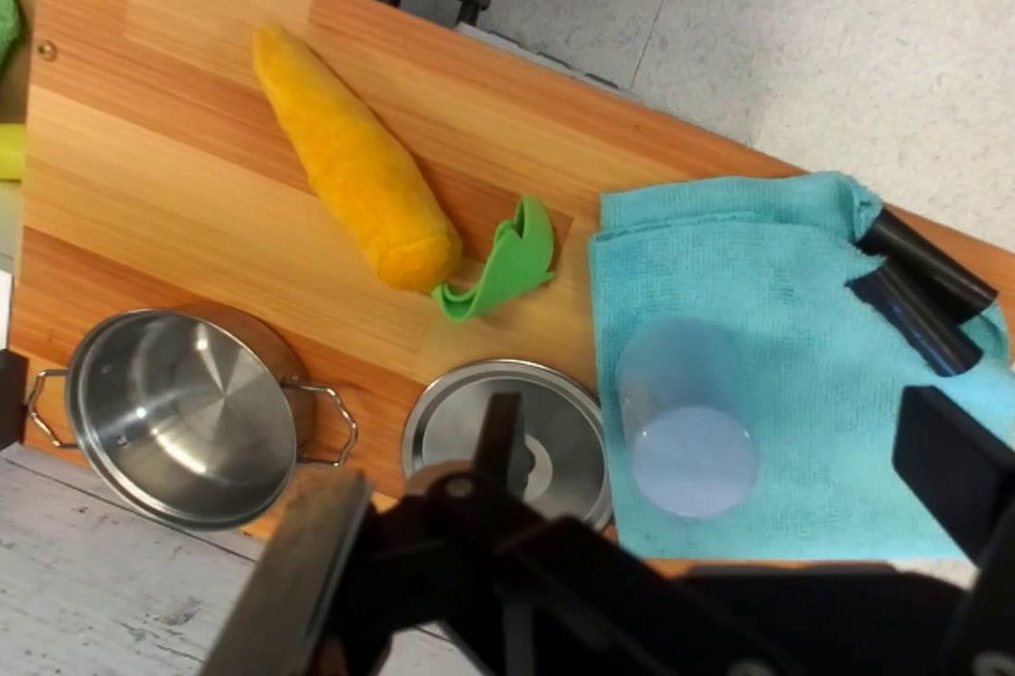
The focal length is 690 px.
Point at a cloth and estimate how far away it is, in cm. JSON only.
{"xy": [823, 468], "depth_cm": 26.3}
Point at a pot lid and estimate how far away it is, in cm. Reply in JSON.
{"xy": [464, 404], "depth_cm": 29.6}
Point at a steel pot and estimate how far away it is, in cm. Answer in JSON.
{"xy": [183, 412], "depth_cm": 31.1}
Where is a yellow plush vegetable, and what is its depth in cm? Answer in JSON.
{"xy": [357, 168], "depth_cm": 23.3}
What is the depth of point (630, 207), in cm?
25.7
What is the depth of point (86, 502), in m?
0.311
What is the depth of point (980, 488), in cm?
12.8
